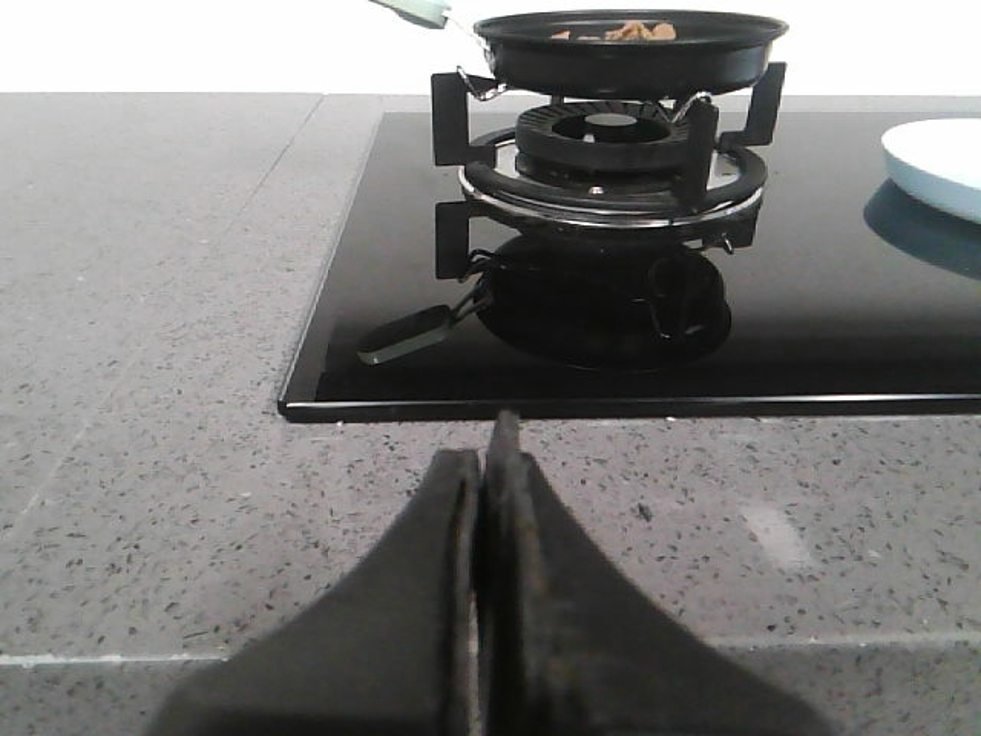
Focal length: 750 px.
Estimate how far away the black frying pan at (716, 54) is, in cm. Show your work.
Physical span ≈ 13.6 cm
Edge pixels: (488, 55), (767, 55)
Span in pixels = 767 − 488 = 279 px
Distance = focal length × physical span ÷ span in pixels = 750 × 13.6 ÷ 279 = 36.6 cm
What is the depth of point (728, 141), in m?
0.469
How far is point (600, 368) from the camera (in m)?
0.265
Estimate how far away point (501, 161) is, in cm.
44.3
